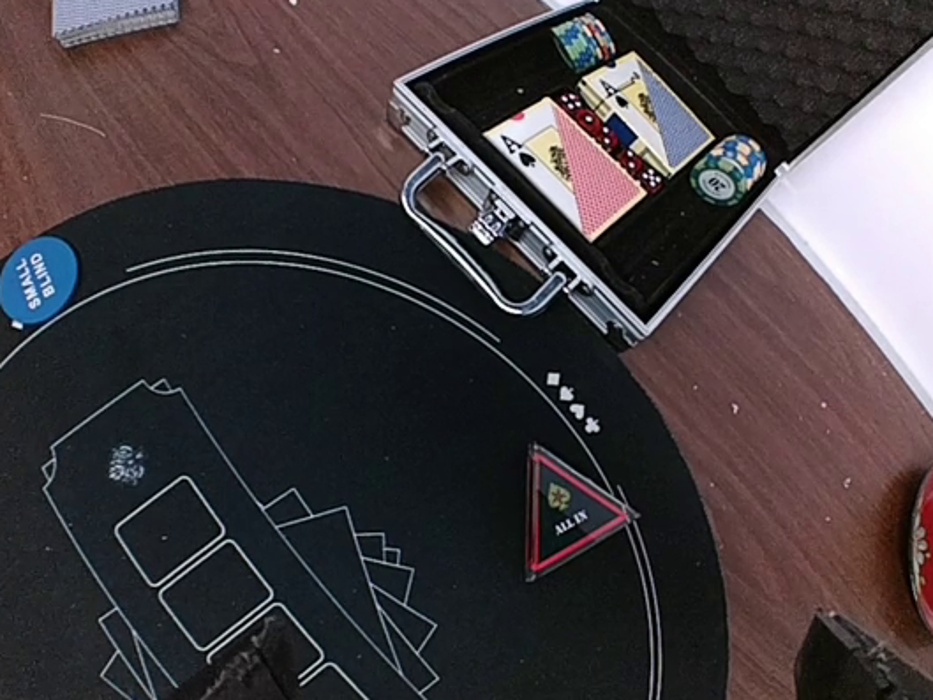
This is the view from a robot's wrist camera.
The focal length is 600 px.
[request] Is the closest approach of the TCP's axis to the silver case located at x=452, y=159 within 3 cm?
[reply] no
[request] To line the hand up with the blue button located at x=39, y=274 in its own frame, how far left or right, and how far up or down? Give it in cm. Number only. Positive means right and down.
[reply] -25.9, -2.8
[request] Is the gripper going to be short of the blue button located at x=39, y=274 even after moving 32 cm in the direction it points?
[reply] no
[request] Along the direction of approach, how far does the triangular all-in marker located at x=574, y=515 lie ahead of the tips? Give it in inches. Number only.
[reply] 6.9
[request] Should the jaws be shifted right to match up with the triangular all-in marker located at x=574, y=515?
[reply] yes
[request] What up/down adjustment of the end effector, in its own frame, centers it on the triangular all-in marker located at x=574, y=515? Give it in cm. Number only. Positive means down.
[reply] 11.2
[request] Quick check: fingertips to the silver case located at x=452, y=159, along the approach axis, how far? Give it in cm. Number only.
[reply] 26.7
